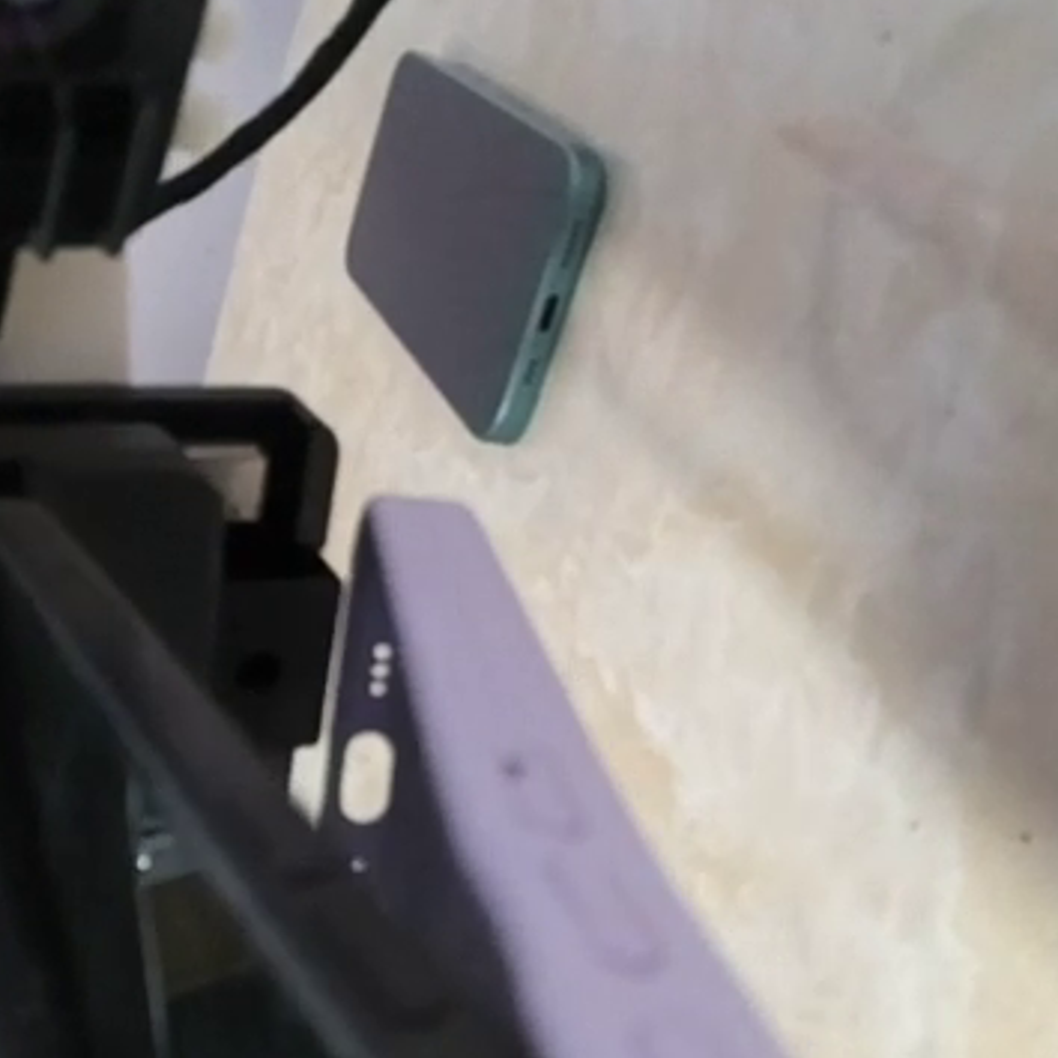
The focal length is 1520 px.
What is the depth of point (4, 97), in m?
0.135
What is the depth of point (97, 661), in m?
0.111
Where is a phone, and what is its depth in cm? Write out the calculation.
Location: (479, 213)
Endpoints: (426, 371), (512, 98)
Size in pixels = √((512 − 426)² + (371 − 98)²) = 286 px
Actual size ≈ 7.2 cm
Distance from the camera = focal length × actual size ÷ size in pixels = 1520 × 7.2 ÷ 286 = 38.3 cm
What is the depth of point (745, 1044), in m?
0.067
